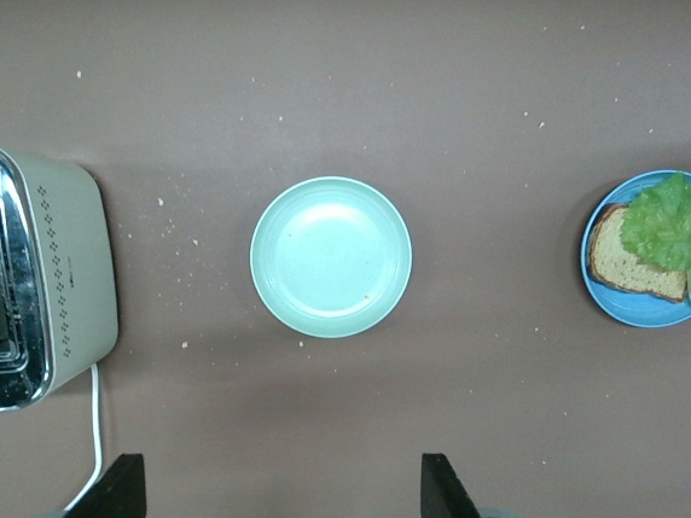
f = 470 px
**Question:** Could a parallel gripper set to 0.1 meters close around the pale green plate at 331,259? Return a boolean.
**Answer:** False

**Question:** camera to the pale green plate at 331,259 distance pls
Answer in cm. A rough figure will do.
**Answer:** Approximately 59 centimeters

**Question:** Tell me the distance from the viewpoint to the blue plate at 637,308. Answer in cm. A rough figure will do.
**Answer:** Approximately 60 centimeters

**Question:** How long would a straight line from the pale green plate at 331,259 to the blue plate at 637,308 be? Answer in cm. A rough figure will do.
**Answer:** Approximately 40 centimeters

